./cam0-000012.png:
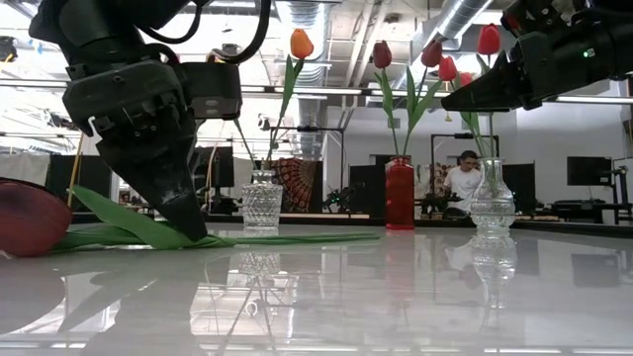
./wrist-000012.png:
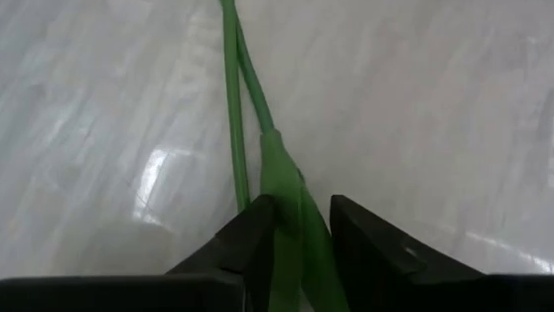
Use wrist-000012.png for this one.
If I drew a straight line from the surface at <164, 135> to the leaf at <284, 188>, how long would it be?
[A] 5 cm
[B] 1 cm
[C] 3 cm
A

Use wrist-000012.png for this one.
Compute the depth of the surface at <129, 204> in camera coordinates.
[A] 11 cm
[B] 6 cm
A

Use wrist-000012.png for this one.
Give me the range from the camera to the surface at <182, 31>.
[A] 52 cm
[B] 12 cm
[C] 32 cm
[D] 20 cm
B

